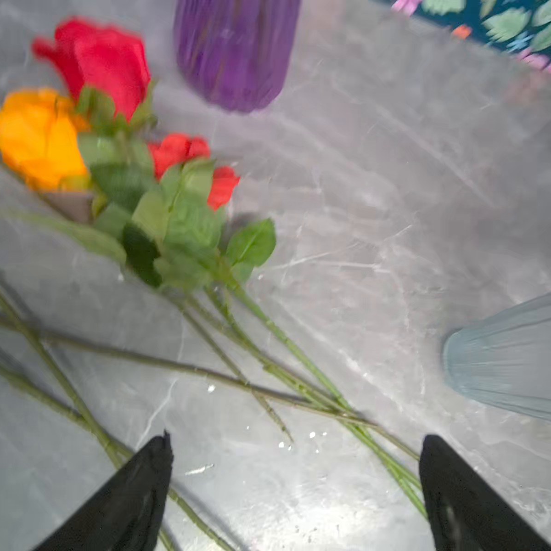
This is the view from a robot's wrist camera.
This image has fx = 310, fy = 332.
### What is the Euclidean distance from the gripper fingertips to the red rose seen at (98, 56)?
a. 9.2 cm b. 22.5 cm c. 35.3 cm d. 14.4 cm
b

